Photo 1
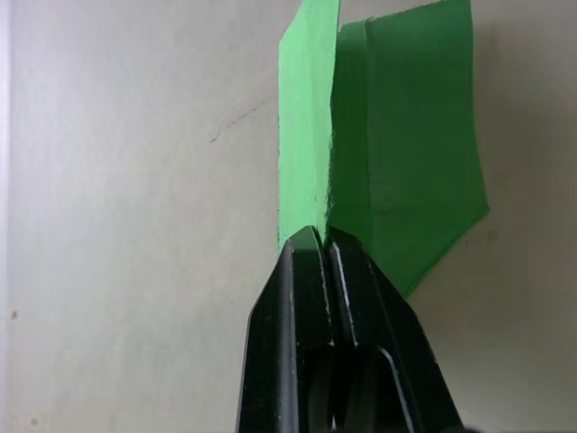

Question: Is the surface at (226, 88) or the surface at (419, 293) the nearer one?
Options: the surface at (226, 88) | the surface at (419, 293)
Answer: the surface at (419, 293)

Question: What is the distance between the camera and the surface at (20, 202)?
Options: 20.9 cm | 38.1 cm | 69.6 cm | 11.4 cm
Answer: 20.9 cm

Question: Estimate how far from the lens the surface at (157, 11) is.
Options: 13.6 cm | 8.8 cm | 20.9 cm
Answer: 20.9 cm

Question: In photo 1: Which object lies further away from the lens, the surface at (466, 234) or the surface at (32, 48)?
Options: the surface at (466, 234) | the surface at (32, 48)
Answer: the surface at (32, 48)

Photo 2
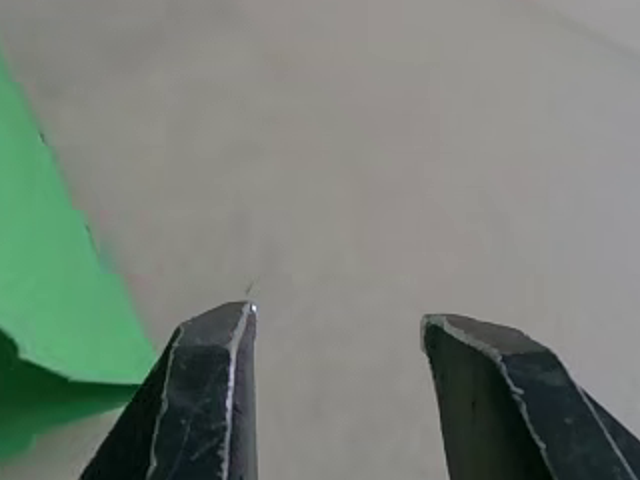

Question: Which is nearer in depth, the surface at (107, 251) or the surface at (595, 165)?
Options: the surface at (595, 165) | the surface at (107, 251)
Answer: the surface at (107, 251)

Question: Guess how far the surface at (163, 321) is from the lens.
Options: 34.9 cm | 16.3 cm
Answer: 16.3 cm

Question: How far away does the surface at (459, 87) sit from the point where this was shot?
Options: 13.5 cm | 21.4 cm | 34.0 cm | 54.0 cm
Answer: 21.4 cm

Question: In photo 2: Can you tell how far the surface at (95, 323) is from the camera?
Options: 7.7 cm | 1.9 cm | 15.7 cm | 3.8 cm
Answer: 15.7 cm

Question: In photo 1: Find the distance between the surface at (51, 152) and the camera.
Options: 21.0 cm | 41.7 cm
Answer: 21.0 cm

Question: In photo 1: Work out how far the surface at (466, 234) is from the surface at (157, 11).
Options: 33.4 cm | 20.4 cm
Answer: 20.4 cm

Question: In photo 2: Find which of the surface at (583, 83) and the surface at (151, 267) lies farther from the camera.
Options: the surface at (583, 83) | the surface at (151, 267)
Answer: the surface at (583, 83)

